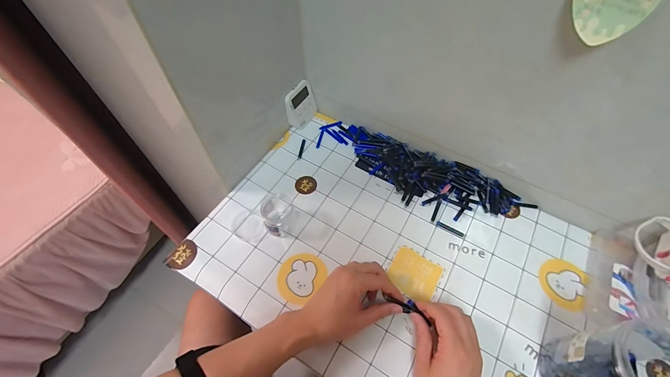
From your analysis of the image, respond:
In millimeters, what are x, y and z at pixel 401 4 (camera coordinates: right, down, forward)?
(100, -277, 465)

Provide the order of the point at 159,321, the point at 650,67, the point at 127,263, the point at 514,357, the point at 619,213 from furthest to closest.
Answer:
the point at 159,321 → the point at 127,263 → the point at 619,213 → the point at 514,357 → the point at 650,67

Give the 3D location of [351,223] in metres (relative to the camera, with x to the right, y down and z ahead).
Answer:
(0.029, 0.061, 0.535)

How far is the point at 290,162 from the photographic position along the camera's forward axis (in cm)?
60.7

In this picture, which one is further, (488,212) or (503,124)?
(488,212)

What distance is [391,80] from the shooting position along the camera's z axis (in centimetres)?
56.3

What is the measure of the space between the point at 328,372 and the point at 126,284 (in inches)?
43.03

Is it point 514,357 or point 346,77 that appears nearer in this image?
point 514,357

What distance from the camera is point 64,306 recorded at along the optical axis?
882 mm

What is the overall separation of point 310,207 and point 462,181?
28.7cm

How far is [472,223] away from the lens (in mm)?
538

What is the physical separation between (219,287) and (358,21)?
48.4cm

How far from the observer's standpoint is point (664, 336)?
42.2 cm

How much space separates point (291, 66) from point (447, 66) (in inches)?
11.40

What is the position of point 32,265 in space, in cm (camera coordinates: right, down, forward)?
(-74.5, 18.9, 75.9)

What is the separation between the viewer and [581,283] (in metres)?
0.485

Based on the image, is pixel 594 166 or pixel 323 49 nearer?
pixel 594 166

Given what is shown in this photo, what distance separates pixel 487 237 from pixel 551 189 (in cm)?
13.6

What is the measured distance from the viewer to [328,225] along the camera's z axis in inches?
20.94

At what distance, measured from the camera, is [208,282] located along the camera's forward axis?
47.7 cm

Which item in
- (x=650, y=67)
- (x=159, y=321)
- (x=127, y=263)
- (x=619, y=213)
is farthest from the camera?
(x=159, y=321)

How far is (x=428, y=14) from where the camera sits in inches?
17.73

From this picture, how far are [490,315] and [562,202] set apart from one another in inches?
9.46
